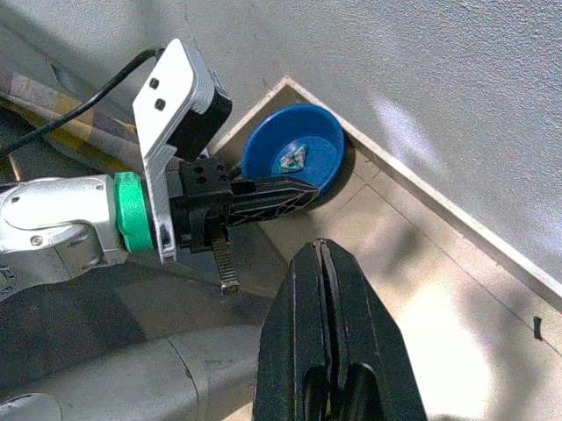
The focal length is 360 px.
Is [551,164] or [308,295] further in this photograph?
[551,164]

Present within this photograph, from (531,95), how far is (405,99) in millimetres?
222

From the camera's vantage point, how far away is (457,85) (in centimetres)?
35.9

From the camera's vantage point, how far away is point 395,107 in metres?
0.548

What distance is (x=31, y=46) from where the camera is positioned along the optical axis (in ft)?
2.187

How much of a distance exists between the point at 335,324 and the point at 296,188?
8.09 inches

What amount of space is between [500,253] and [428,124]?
0.322 meters

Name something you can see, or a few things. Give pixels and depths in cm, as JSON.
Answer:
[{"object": "basin", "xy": [293, 152], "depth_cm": 100.8}]

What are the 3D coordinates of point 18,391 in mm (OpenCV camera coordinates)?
(-203, 144, 273)

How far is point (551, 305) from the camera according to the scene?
2.165 ft

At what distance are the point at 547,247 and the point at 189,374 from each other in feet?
1.643

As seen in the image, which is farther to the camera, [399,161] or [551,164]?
[399,161]

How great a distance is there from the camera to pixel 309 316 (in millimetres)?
73

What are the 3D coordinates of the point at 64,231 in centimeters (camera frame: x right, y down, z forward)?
(-12.7, 1.5, 20.6)

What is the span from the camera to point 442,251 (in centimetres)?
78.5

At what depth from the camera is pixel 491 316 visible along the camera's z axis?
2.306ft

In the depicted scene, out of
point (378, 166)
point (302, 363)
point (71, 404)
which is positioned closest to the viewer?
point (302, 363)

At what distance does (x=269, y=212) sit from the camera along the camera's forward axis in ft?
0.905
